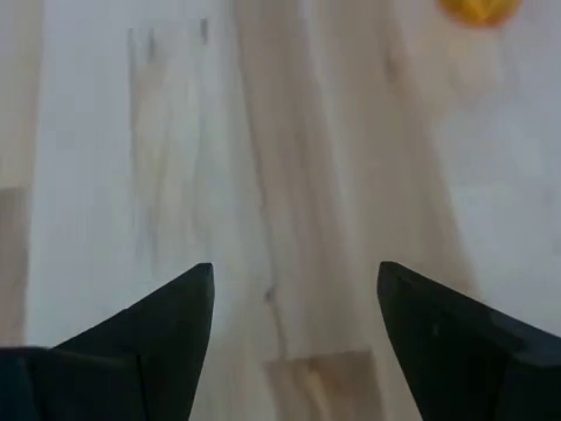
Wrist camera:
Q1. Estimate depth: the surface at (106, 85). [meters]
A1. The depth is 0.172 meters.

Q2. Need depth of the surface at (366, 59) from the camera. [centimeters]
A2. Roughly 17.8 centimeters from the viewpoint.

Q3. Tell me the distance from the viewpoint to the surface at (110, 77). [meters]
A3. 0.174 meters.

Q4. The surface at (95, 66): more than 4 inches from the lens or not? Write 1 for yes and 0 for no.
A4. 1

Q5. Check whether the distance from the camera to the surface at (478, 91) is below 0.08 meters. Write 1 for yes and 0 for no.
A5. 0

